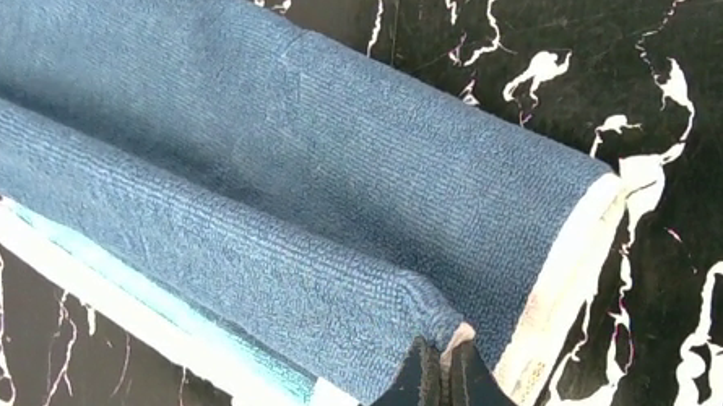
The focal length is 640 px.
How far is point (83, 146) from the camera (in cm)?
19.1
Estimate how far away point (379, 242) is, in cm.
18.8
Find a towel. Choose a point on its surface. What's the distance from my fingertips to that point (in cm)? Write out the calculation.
Where the fingertips would meet: pixel (445, 356), depth ~ 14.9 cm
Towel: pixel (337, 213), depth ~ 19.6 cm
Forward = object depth - fingertip depth = 19.6 - 14.9 = 4.7 cm
Right of the fingertips ~ -3.4 cm
Down from the fingertips ~ -3.8 cm
Total distance = sqrt(forward**2 + right**2 + down**2) = sqrt(4.7**2 + (-3.4)**2 + (-3.8)**2) = 6.9 cm
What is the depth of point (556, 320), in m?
0.171
